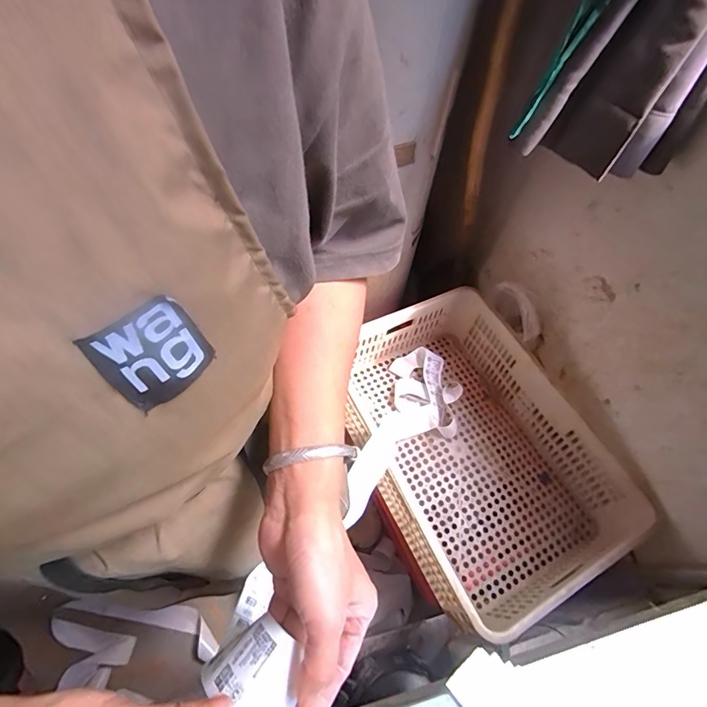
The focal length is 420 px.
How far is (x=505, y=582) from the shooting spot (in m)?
0.780

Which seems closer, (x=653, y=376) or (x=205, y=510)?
(x=205, y=510)

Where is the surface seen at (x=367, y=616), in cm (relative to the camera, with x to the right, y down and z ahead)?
(0.9, 16.6, 26.8)

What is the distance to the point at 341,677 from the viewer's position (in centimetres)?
26.1

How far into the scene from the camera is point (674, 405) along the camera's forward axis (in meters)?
0.645

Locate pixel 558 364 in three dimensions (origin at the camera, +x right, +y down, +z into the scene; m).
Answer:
(0.445, 0.023, 0.917)

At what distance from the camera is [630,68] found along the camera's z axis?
1.597 feet

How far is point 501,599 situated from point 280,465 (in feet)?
2.279

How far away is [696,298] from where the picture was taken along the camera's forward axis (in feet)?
1.935

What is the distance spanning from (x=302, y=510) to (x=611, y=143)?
1.891 feet

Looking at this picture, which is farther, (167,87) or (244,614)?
(244,614)

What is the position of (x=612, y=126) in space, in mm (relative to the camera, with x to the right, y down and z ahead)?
(320, -281, 523)

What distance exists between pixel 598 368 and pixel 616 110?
453mm

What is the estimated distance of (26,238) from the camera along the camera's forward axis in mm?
126

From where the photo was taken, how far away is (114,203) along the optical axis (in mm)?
131

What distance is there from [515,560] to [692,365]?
0.457 meters

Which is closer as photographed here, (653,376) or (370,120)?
(370,120)

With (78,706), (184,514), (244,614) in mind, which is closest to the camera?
(78,706)

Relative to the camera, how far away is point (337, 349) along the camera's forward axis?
0.949 feet

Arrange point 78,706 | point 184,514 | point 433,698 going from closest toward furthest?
point 78,706
point 184,514
point 433,698

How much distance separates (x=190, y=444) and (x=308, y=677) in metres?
0.150

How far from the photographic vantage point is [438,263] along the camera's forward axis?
1.200 metres

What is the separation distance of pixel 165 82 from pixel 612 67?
594 mm
